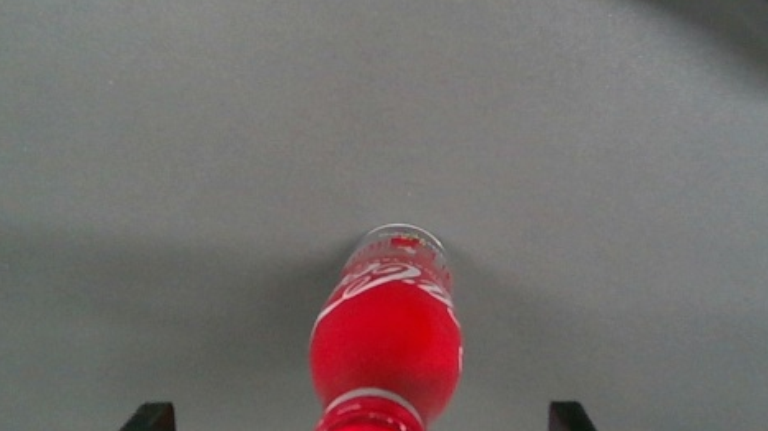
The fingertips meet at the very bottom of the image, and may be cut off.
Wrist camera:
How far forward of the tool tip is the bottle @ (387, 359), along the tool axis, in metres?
Approximately 0.03 m
